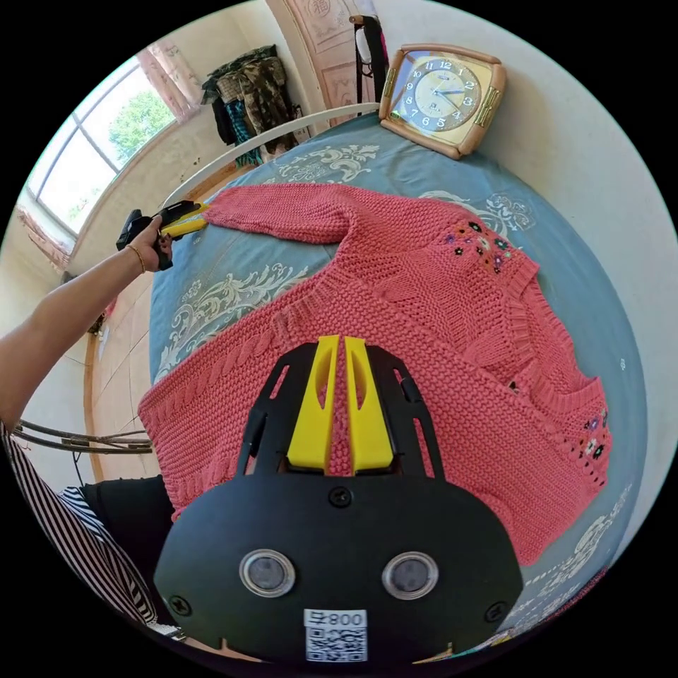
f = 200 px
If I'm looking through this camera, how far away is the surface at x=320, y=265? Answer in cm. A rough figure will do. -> 31cm
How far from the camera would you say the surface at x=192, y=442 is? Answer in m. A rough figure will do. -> 0.26m
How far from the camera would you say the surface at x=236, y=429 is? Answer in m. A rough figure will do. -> 0.25m
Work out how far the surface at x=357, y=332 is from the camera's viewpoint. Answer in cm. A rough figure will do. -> 23cm
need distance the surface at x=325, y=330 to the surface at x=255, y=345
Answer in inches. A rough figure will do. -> 5in
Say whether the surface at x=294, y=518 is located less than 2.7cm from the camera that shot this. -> no
